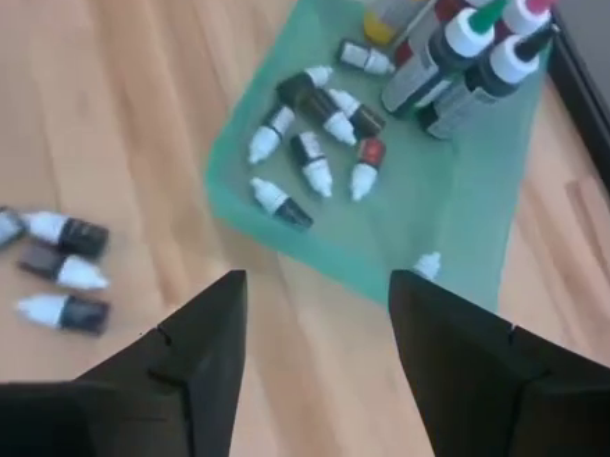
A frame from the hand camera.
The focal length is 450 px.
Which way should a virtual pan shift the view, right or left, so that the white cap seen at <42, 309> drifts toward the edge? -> Right
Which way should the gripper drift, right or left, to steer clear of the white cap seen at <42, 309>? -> Right
